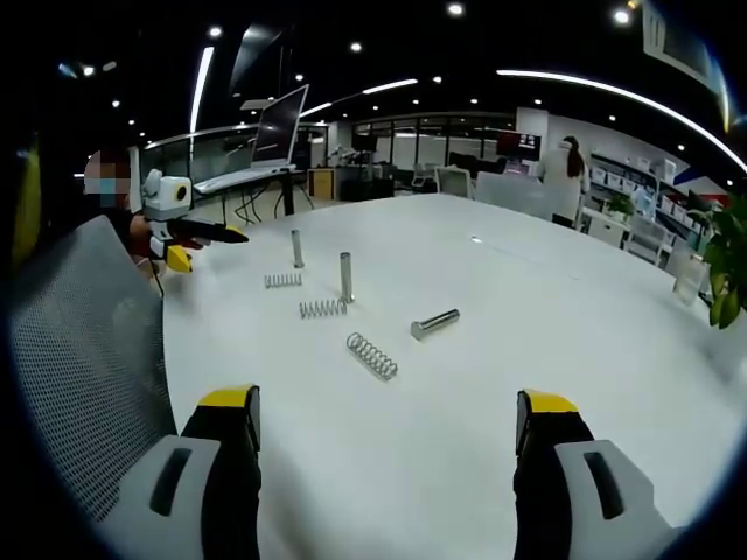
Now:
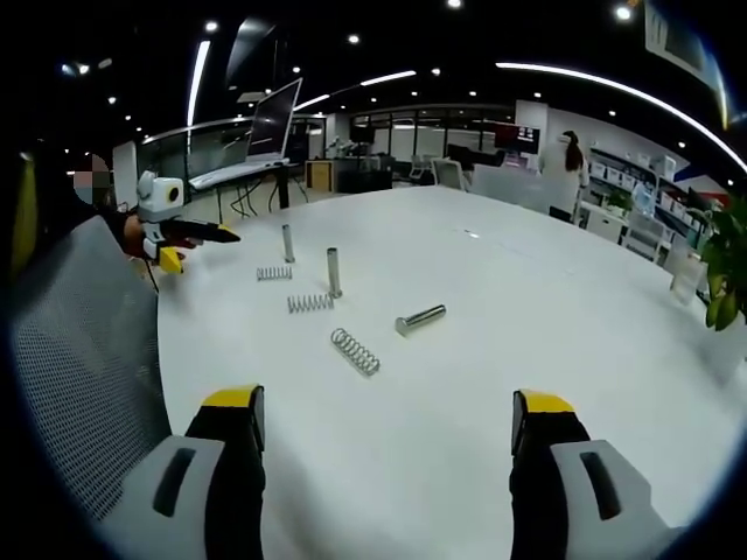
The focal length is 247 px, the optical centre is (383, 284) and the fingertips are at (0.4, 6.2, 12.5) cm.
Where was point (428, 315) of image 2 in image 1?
[442, 319]
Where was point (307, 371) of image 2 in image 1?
[321, 376]
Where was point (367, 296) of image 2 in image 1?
[378, 302]
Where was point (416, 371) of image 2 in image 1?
[432, 375]
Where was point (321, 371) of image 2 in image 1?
[336, 376]
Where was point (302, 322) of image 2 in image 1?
[313, 327]
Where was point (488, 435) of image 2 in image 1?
[499, 437]
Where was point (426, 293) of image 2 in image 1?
[437, 298]
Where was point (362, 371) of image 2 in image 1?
[380, 375]
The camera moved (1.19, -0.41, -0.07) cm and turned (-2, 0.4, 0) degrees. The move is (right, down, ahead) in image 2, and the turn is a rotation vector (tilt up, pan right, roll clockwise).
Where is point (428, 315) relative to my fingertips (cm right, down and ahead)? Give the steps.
Match in image 1: (442, 319)
Lens distortion: small
Without the rotation = (442, 319) rotated by (2, -0.4, 0) degrees = (440, 310)
Disparity in x = 440 - 428 = 12 px
Pixels from centre = 440 - 383 = 57 px
Depth = (focal length · move right - pixels from centre · move ahead) / disparity = (247 · 1.19 - 57 · (-0.07)) / 12 = (293.93 - (-3.99)) / 12 = 297.92 / 12 = 24.8 cm
Right of the camera ≈ 4.7 cm
Down from the camera ≈ 3.2 cm
Offset = (right, down, depth) - fingertips = (4.7, 3.2, 24.8) - (0.4, 6.2, 12.5) = (4.3, -3.0, 12.3) cm
Would the fingertips close on that exact spot? no
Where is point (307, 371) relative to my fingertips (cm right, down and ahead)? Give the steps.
Match in image 1: (321, 376)
Lens distortion: too large to triangulate
Estimated depth ≈ 19.2 cm
Right of the camera ≈ -6.4 cm
Down from the camera ≈ 7.4 cm
Offset = (right, down, depth) - fingertips = (-6.4, 7.4, 19.2) - (0.4, 6.2, 12.5) = (-6.8, 1.2, 6.7) cm
Would the fingertips close on that exact spot? no
